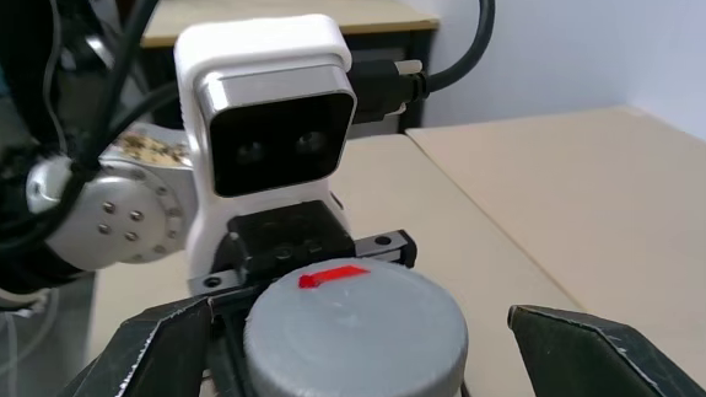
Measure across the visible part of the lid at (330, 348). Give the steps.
Physical span: about 4.4 cm
Edge pixels: (246, 348), (467, 348)
Span in pixels = 467 - 246 = 221 px
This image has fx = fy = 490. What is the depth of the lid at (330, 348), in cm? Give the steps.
Distance = focal length * physical span / span in pixels = 490 * 4.4 / 221 = 9.8 cm
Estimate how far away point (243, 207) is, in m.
0.15
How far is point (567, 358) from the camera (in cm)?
8.3
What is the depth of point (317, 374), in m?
0.09
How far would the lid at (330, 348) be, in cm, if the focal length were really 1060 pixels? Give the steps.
Distance = focal length * physical span / span in pixels = 1060 * 4.4 / 221 = 21.1 cm
